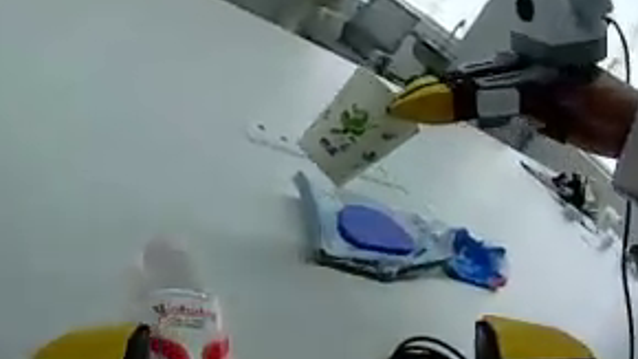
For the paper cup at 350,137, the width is 8.4 centimetres.
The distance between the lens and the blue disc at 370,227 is 51.5 centimetres.
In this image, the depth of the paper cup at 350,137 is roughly 36.3 centimetres.
